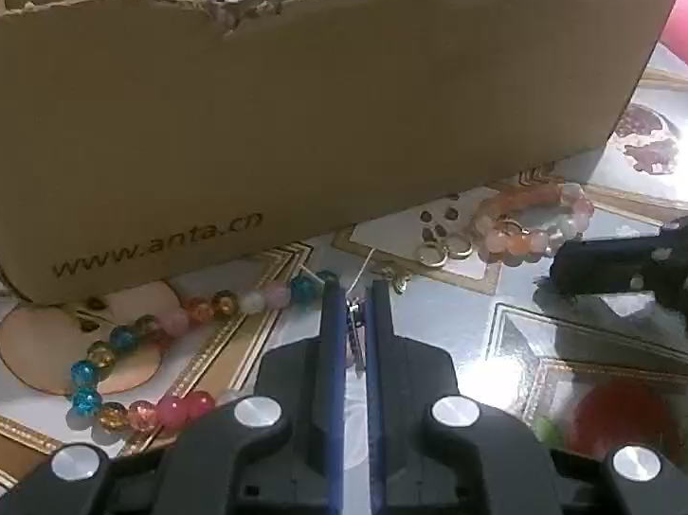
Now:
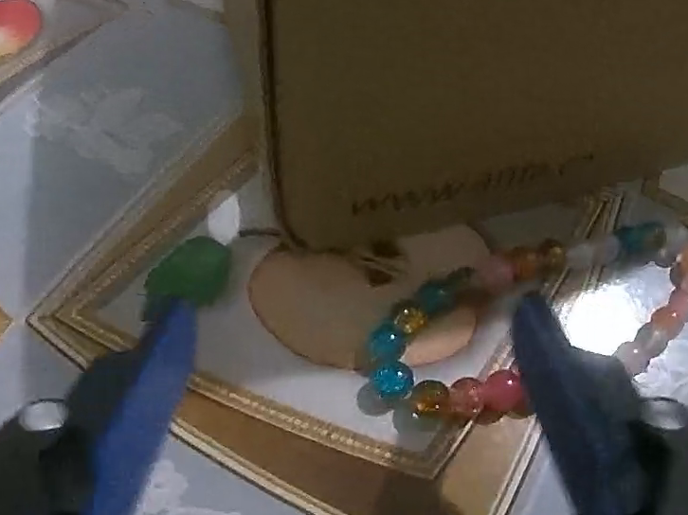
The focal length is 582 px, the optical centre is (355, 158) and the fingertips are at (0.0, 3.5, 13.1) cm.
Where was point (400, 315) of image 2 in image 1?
[93, 353]
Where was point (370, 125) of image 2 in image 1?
[38, 210]
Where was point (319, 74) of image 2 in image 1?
out of view
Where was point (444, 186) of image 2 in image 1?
[122, 250]
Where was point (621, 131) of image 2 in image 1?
[289, 192]
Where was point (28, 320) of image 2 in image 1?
out of view
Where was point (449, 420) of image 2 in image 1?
[133, 434]
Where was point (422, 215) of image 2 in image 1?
[116, 274]
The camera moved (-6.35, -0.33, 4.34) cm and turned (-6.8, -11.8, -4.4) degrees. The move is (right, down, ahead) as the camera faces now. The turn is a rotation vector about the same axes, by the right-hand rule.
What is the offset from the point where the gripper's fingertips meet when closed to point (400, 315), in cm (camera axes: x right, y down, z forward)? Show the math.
Match in image 1: (93, 353)
Lens distortion: too large to triangulate
Estimated depth ~ 14.5 cm
Right of the camera = (x - centre x) * depth / focal length = (400 - 355) * 14.5 / 582 = 1.1 cm
Down from the camera = (y - centre y) * depth / focal length = (315 - 158) * 14.5 / 582 = 3.9 cm
Offset = (right, down, depth) - fingertips = (1.1, 3.9, 14.5) - (0.0, 3.5, 13.1) = (1.1, 0.4, 1.4) cm
Would the fingertips close on that exact spot? maybe
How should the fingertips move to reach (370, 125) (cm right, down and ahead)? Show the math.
Match in image 1: (38, 210)
Lens distortion: too large to triangulate
Estimated depth ~ 12.6 cm
Right of the camera = (x - centre x) * depth / focal length = (370 - 355) * 12.6 / 582 = 0.3 cm
Down from the camera = (y - centre y) * depth / focal length = (125 - 158) * 12.6 / 582 = -0.7 cm
Offset = (right, down, depth) - fingertips = (0.3, -0.7, 12.6) - (0.0, 3.5, 13.1) = (0.3, -4.2, -0.5) cm
Would the fingertips close on that exact spot? no
